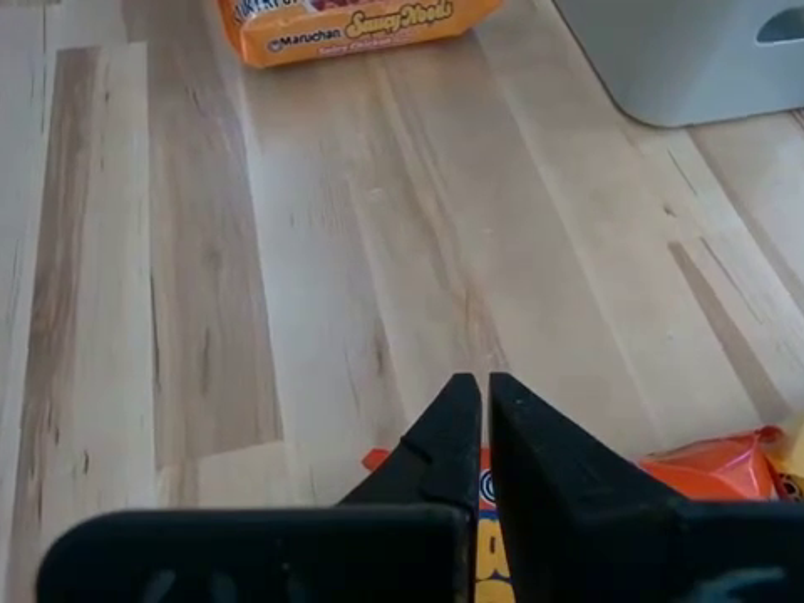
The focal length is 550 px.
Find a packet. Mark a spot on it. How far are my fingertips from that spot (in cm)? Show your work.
Where the fingertips would meet: at (487, 394), depth ≈ 10.9 cm
Packet: at (278, 30), depth ≈ 25.9 cm
Forward = object depth - fingertip depth = 25.9 - 10.9 = 15.0 cm
Right of the fingertips ≈ -8.5 cm
Down from the fingertips ≈ -14.8 cm
Total distance = sqrt(forward^2 + right^2 + down^2) = sqrt(15.0^2 + (-8.5)^2 + (-14.8)^2) = 22.7 cm
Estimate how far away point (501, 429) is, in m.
0.086
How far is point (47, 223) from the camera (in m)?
0.229
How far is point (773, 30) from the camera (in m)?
0.245
